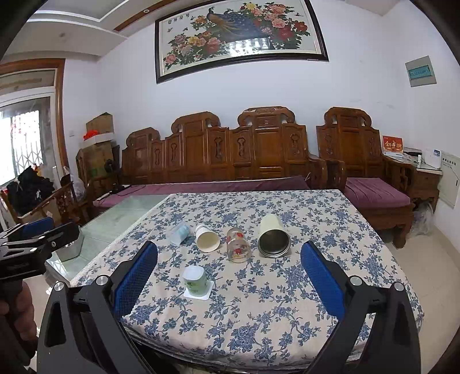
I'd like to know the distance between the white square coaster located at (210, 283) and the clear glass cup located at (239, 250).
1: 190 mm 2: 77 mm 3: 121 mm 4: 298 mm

3

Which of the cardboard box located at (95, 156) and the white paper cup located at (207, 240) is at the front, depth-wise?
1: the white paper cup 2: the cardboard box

1

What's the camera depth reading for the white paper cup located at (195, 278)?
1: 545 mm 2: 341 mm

2

